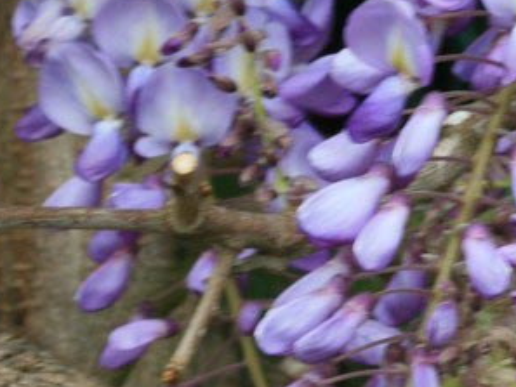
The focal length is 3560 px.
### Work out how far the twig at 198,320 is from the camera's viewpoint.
roughly 86 centimetres

